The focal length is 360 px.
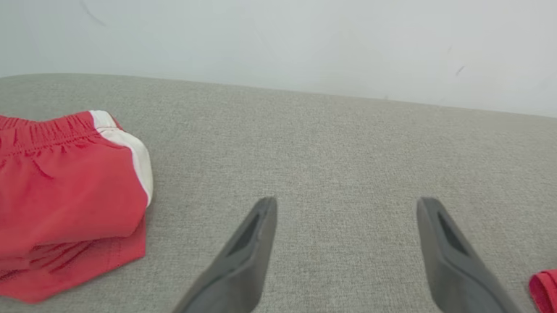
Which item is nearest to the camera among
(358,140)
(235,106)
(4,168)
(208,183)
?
(4,168)

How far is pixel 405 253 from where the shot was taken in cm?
21.7

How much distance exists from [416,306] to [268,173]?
0.470ft

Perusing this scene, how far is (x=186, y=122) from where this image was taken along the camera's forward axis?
33.6 centimetres

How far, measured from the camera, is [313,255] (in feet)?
0.70

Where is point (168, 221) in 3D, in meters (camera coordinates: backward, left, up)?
(-0.236, 0.069, -0.041)

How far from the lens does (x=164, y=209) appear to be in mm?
243

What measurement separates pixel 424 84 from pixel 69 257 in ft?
1.80

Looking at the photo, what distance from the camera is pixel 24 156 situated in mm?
215

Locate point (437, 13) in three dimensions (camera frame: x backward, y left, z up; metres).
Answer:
(-0.509, -0.239, 0.219)

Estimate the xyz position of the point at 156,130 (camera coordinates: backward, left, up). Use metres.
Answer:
(-0.323, 0.103, 0.022)

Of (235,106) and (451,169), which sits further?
(235,106)

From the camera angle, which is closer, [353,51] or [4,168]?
[4,168]

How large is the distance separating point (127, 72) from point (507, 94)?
2.096 ft

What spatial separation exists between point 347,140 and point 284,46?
28.2 centimetres

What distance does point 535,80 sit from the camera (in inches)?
22.13

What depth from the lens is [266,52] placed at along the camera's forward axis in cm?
55.7

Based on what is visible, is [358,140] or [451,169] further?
[358,140]

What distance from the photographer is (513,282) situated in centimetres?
20.2

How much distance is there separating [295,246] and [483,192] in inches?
6.63

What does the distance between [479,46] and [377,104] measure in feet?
0.90

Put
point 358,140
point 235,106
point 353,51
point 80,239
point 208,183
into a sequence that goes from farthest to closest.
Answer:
point 353,51
point 235,106
point 358,140
point 208,183
point 80,239

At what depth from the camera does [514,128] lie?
382 mm
